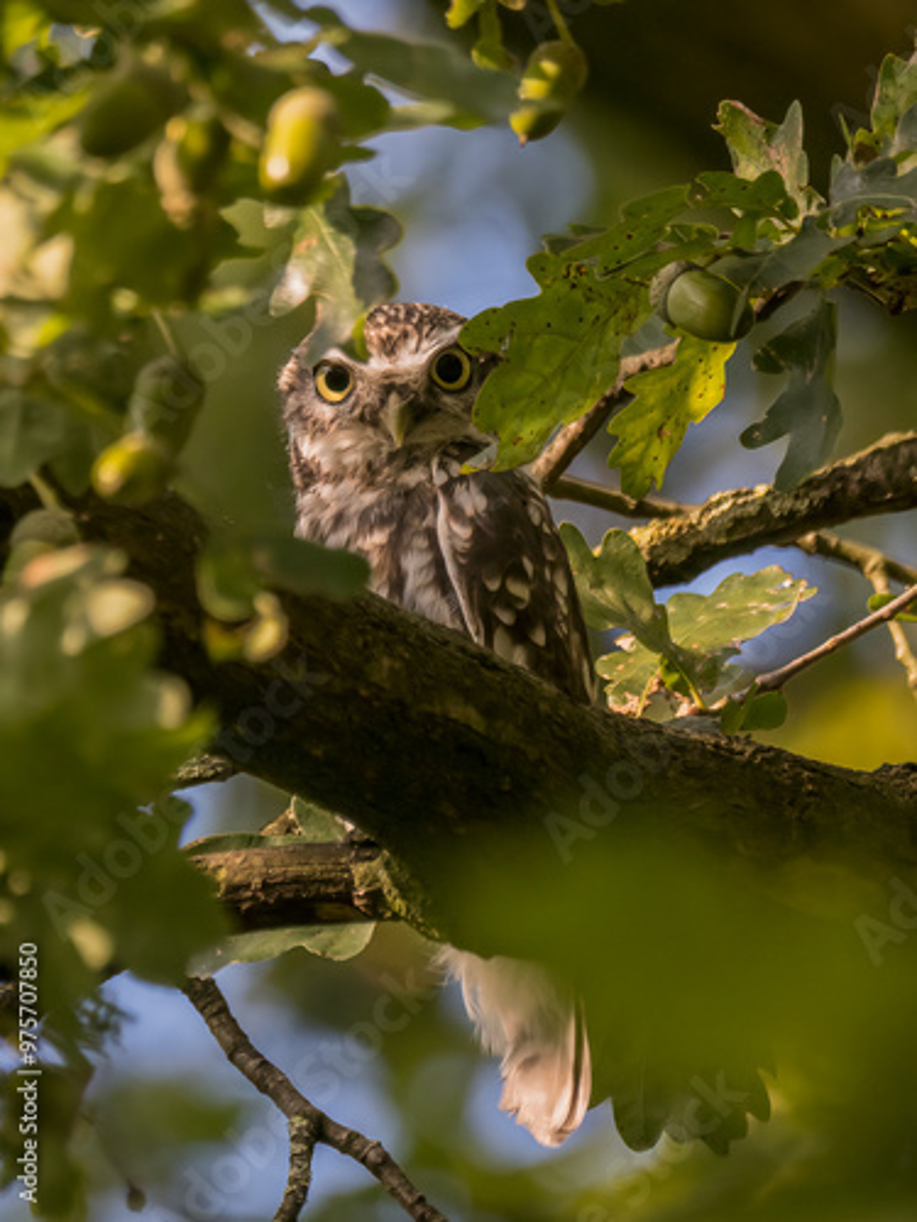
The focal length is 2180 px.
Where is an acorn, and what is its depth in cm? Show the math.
Location: (299, 145)
Edges: (284, 201), (314, 89)
Size in pixels = √((314 − 284)² + (201 − 89)²) = 116 px
True size ≈ 2.7 cm
Distance = focal length × true size ÷ size in pixels = 2180 × 2.7 ÷ 116 = 50.7 cm
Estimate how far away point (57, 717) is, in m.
0.487
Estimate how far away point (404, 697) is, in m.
0.733
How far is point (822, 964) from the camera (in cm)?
48.9
